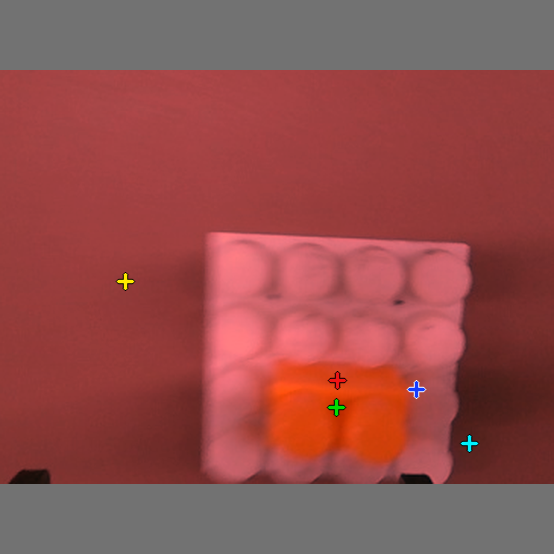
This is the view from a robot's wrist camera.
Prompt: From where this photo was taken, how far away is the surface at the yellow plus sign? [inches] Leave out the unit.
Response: 11.9

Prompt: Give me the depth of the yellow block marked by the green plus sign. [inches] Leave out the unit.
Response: 10.6

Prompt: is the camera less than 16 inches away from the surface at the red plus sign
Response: Yes.

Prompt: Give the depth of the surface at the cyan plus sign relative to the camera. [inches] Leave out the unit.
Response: 12.5

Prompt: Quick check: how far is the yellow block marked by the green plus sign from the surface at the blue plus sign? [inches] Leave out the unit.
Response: 2.0

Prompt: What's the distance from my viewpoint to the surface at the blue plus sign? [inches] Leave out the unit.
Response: 11.7

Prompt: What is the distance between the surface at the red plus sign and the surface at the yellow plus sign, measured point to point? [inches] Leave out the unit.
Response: 4.7

